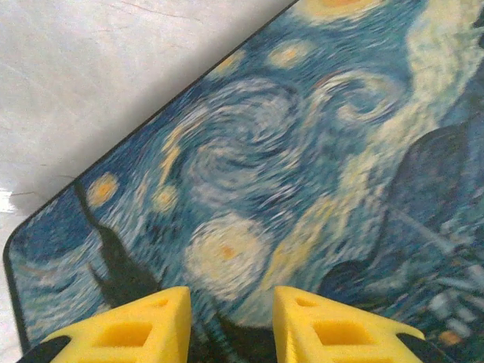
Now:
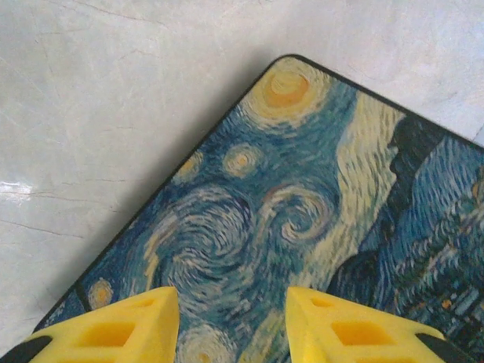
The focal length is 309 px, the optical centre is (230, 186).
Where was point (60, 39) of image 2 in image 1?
[110, 37]
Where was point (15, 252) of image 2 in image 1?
hidden
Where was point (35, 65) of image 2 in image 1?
[89, 60]
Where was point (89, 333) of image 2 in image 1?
on the gripper
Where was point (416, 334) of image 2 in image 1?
on the gripper
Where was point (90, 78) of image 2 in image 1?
[135, 72]
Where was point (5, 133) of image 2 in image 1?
[62, 121]
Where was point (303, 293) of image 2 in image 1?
on the gripper
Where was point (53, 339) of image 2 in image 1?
on the gripper
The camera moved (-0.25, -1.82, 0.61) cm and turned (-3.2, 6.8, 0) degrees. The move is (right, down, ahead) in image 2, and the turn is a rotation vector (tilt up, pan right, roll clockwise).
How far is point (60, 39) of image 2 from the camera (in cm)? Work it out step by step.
Match in image 1: (110, 37)
Lens distortion: small
Without the rotation = (110, 37) rotated by (3.2, -6.8, 0) degrees = (61, 6)
Shift in y = 6 - 39 = -33 px
Pixels from centre = 6 - 186 = -180 px
Depth = (focal length · move down - pixels from centre · move ahead) / shift = (309 · (-1.82) - (-180) · 0.61) / (-33) = (-562.38 - (-109.8)) / (-33) = -452.58 / (-33) = 13.7 cm
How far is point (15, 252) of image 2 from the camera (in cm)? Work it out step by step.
Match in image 1: hidden, so can't triangulate
Depth by eye ≈ 17.3 cm
